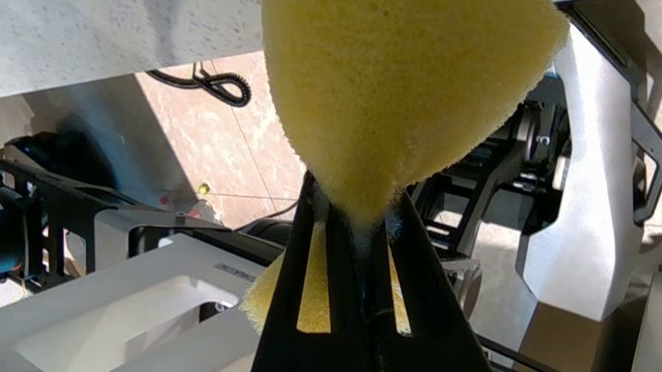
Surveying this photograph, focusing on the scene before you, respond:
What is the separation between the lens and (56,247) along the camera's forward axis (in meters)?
0.566

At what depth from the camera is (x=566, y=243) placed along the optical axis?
959 mm

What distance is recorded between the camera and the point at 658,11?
2.992 ft

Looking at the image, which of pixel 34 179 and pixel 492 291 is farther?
pixel 492 291

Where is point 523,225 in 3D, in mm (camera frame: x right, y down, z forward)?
(389, 80, 1097)

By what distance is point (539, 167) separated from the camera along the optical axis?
1029 mm

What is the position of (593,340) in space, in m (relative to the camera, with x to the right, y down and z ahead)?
(0.527, 0.312, 1.084)

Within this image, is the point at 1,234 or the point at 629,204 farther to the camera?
the point at 629,204

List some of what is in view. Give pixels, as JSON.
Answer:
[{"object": "yellow sponge", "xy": [389, 56]}]

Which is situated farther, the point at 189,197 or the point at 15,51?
the point at 189,197

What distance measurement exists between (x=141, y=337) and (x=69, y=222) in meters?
0.212

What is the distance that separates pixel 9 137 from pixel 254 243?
8.907 ft

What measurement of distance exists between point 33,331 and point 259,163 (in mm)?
1402

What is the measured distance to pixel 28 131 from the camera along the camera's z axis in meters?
2.489

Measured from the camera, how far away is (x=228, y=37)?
10.76 inches

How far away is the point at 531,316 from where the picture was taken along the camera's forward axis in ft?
3.913

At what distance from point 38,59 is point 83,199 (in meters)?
0.178

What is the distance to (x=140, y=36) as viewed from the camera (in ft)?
1.015
